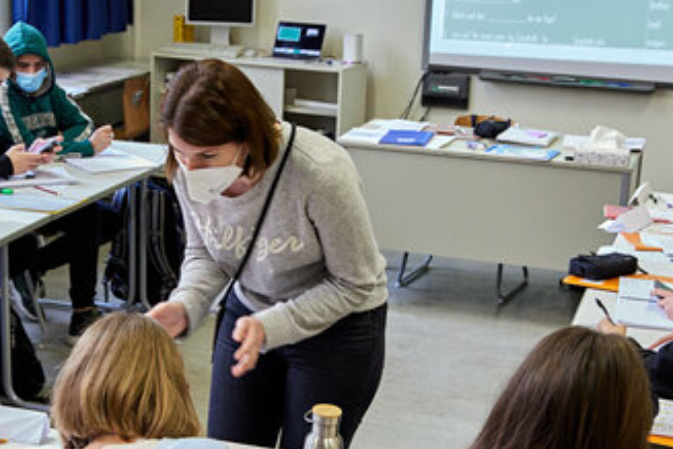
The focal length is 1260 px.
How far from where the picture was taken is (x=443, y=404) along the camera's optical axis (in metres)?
4.53

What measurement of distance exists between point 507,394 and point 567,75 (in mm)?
5338

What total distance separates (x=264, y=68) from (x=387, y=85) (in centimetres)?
70

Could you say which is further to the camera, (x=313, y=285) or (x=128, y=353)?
(x=313, y=285)

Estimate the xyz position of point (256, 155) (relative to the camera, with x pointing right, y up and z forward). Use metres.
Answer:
(-0.16, 0.13, 2.48)

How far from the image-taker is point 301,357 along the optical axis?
2.66 metres

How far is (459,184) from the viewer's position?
5.55m

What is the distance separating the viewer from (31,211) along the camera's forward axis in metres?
4.11

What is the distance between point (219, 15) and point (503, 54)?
159cm

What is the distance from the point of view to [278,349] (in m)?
2.67

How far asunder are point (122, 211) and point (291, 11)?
2.40 metres

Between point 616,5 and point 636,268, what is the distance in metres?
2.99

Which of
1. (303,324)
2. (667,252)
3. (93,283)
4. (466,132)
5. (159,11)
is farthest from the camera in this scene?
(159,11)

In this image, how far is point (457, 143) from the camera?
5.69 m

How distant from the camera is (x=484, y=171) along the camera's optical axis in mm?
5506

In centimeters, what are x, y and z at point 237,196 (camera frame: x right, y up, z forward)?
(-20, 6, 258)

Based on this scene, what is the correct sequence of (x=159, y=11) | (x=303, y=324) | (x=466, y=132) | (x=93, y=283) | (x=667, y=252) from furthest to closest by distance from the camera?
(x=159, y=11)
(x=466, y=132)
(x=93, y=283)
(x=667, y=252)
(x=303, y=324)

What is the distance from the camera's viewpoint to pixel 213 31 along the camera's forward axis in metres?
7.28

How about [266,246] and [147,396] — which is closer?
[147,396]

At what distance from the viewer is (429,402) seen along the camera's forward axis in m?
4.55

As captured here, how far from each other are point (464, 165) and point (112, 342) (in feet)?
12.8

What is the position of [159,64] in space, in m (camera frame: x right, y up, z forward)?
(-1.00, 0.90, 7.12)
